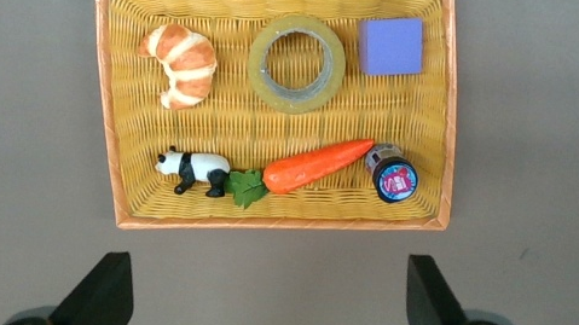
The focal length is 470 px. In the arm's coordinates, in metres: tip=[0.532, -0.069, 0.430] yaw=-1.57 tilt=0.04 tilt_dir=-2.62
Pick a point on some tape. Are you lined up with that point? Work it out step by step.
Tape: at (293, 100)
Where the gripper would land: (284, 113)
Offset right in the image ≈ 0.011 m
Offset up in the image ≈ 0.021 m
Image right, in the arm's axes = (cos(yaw), sin(yaw)) = (cos(-1.57), sin(-1.57)) = (0.001, -1.000)
Image up, in the arm's axes = (-sin(yaw), cos(yaw)) = (1.000, 0.001)
Move = offset right · image right + offset up · image up = 0.011 · (0.001, -1.000) + 0.021 · (1.000, 0.001) = (0.021, -0.011) m
New position = tip + move = (0.532, -0.069) + (0.021, -0.011) = (0.553, -0.080) m
Distance to move = √(0.021² + (-0.011)²) = 0.024 m
Lined up (within 0.02 m)? 0.024 ≥ 0.02, so no
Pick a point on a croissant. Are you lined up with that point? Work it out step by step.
Croissant: at (186, 54)
Where the gripper would land: (284, 113)
Offset right in the image ≈ -0.107 m
Offset up in the image ≈ 0.075 m
Image right, in the arm's axes = (cos(yaw), sin(yaw)) = (cos(-1.57), sin(-1.57)) = (0.001, -1.000)
Image up, in the arm's axes = (-sin(yaw), cos(yaw)) = (1.000, 0.001)
Move = offset right · image right + offset up · image up = -0.107 · (0.001, -1.000) + 0.075 · (1.000, 0.001) = (0.075, 0.107) m
New position = tip + move = (0.532, -0.069) + (0.075, 0.107) = (0.607, 0.038) m
Distance to move = √(0.075² + 0.107²) = 0.131 m
Lined up (within 0.02 m)? 0.131 ≥ 0.02, so no
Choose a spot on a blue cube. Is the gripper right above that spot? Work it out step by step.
Blue cube: at (389, 42)
Where the gripper would land: (284, 113)
Offset right in the image ≈ 0.119 m
Offset up in the image ≈ 0.085 m
Image right, in the arm's axes = (cos(yaw), sin(yaw)) = (cos(-1.57), sin(-1.57)) = (0.001, -1.000)
Image up, in the arm's axes = (-sin(yaw), cos(yaw)) = (1.000, 0.001)
Move = offset right · image right + offset up · image up = 0.119 · (0.001, -1.000) + 0.085 · (1.000, 0.001) = (0.085, -0.119) m
New position = tip + move = (0.532, -0.069) + (0.085, -0.119) = (0.617, -0.188) m
Distance to move = √(0.085² + (-0.119)²) = 0.146 m
Lined up (within 0.02 m)? 0.146 ≥ 0.02, so no
